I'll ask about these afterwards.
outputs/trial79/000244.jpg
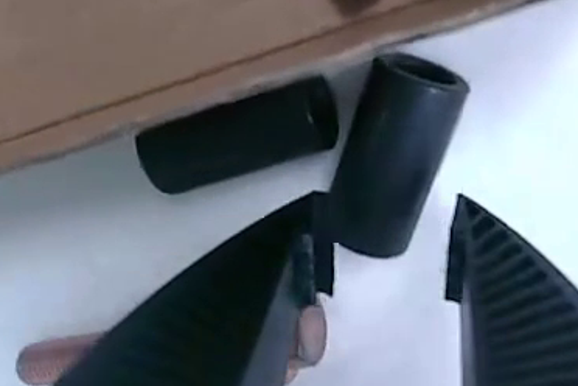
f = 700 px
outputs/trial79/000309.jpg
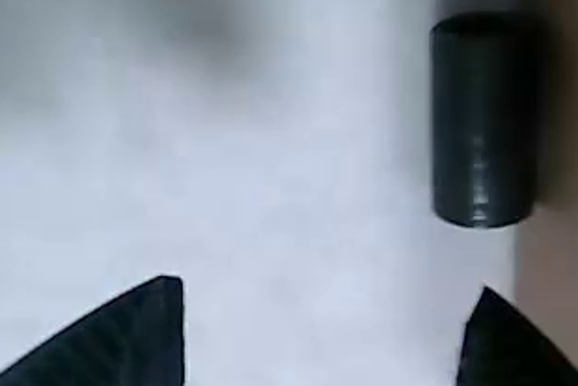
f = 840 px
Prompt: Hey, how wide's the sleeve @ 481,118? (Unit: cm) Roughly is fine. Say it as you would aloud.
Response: two centimetres

